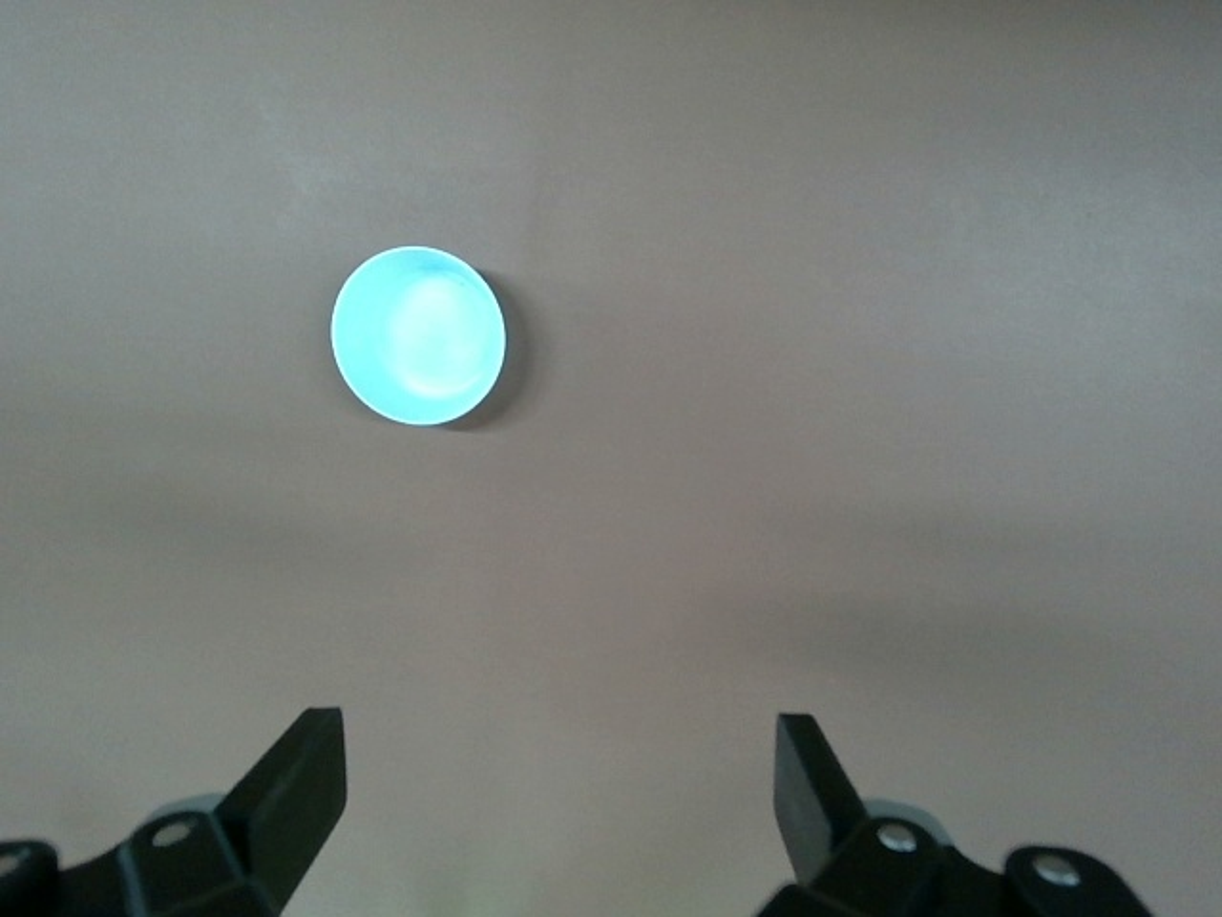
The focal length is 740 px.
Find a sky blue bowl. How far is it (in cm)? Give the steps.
Pixel: (417, 323)
Opposite edges: (419, 247), (419, 425)
Size in the image = 425 - 247 = 178 px
Real size ≈ 12.1 cm
Depth = focal length · real size / size in the image = 740 · 12.1 / 178 = 50.3 cm
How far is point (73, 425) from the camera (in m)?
0.56
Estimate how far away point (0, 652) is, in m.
0.60
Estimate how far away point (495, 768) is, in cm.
60.3
